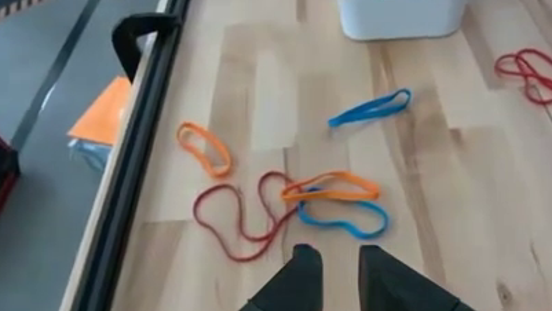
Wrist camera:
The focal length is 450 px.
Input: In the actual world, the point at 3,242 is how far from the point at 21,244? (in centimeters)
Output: Roughly 7.0cm
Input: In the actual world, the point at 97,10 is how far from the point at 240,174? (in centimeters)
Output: Roughly 234.8cm
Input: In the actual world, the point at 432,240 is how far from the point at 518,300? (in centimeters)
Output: Roughly 6.8cm
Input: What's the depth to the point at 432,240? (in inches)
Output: Roughly 12.4in
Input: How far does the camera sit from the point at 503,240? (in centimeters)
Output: Roughly 30.5cm
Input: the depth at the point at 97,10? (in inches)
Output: Roughly 95.2in
